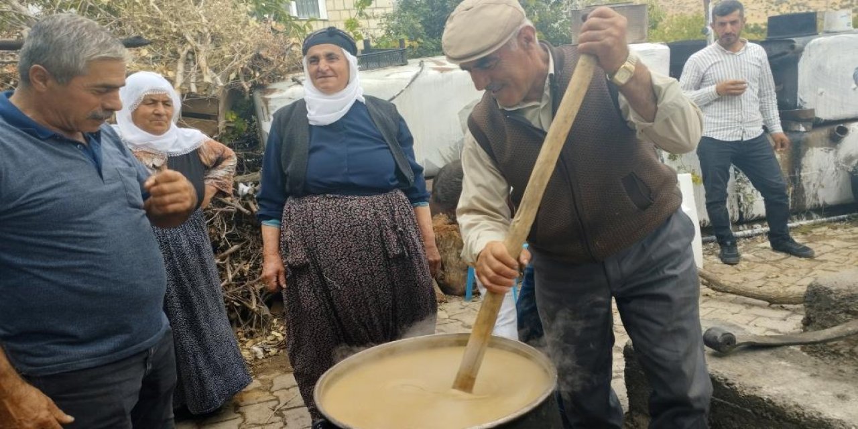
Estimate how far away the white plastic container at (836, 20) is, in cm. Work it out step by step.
Endpoints: (823, 21), (852, 21)
Actual size: about 36.9 cm
Apparent size = 852 - 823 = 29 px
Focal length: about 670 px
Depth = focal length * actual size / apparent size = 670 * 36.9 / 29 = 852.5 cm
